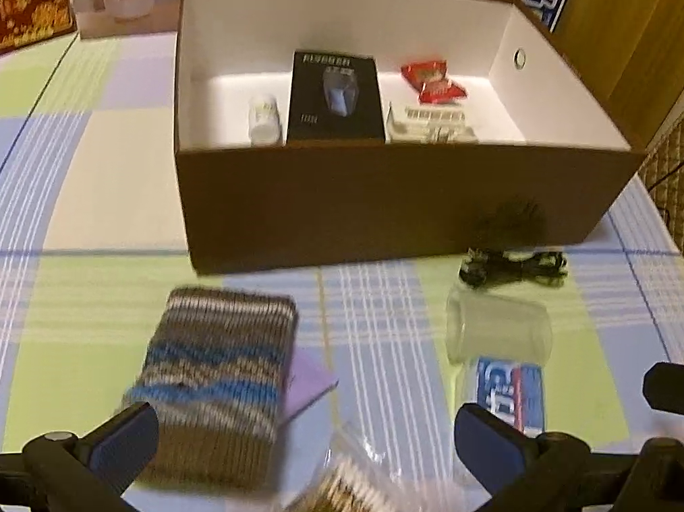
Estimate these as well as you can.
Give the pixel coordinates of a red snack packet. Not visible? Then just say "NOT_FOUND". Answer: column 434, row 89
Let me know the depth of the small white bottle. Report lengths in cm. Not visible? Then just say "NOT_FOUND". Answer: 41.0 centimeters
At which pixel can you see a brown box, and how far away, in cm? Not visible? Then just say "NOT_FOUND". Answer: column 388, row 210, 32.1 centimeters
